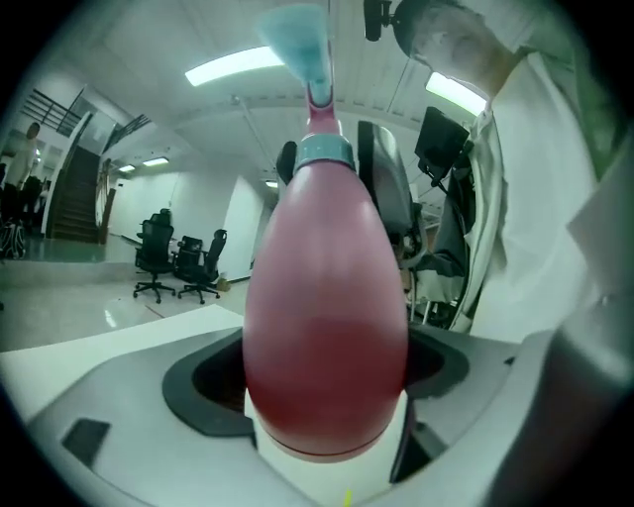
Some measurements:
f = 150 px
[request] Give the depth of the spot at pixel (412, 151) relative to the camera.
[reply] From the viewpoint of this photo, the spot at pixel (412, 151) is 1.81 metres away.
